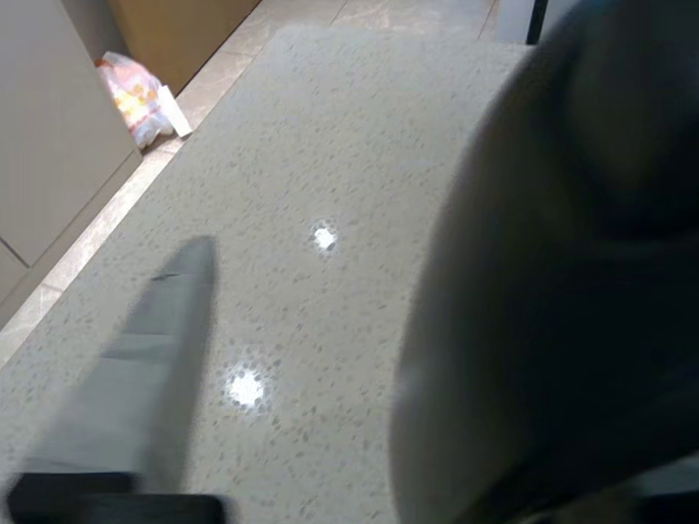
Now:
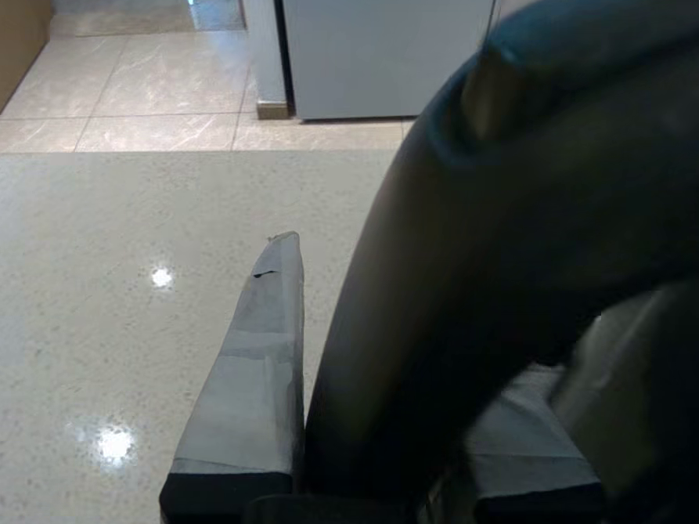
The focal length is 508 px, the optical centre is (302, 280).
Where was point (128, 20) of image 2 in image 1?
out of view
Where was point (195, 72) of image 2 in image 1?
[420, 30]
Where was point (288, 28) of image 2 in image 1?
out of view
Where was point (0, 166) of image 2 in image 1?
[289, 34]
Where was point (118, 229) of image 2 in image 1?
[437, 122]
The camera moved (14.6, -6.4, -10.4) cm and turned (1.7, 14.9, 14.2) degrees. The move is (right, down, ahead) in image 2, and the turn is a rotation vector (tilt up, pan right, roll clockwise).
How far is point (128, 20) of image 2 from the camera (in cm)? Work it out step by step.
Same point in image 1: out of view, so can't triangulate
Depth ≈ 243.4 cm
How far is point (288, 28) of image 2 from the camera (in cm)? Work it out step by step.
Same point in image 1: out of view, so can't triangulate
Depth ≈ 144.9 cm
